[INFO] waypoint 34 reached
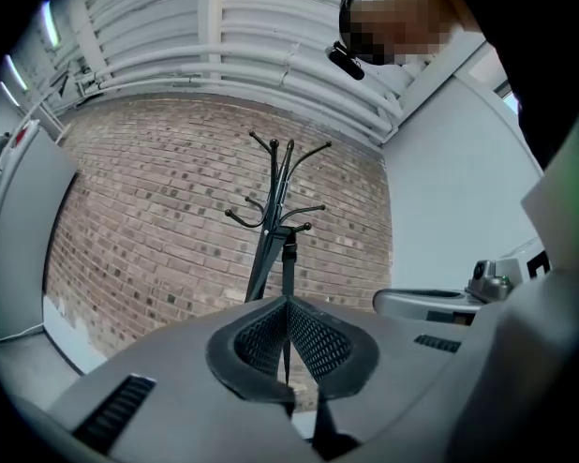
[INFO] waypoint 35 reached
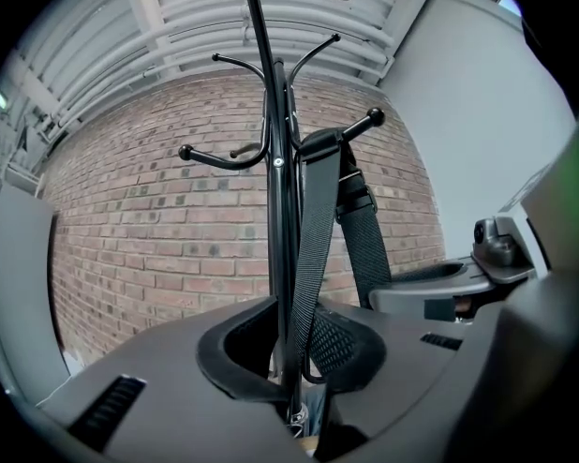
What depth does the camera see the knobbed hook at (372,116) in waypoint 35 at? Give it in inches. 4.2
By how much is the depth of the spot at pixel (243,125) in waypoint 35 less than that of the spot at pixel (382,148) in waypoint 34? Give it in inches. 28.7
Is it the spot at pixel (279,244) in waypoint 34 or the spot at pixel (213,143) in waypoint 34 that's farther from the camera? spot at pixel (213,143) in waypoint 34
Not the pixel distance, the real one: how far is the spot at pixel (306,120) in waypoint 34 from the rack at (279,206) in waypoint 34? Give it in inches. 43.0
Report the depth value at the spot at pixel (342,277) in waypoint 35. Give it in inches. 18.2
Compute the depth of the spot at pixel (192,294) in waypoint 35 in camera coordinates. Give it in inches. 15.2
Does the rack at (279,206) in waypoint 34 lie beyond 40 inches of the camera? no
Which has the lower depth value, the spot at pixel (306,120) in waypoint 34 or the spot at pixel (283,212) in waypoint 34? spot at pixel (283,212) in waypoint 34
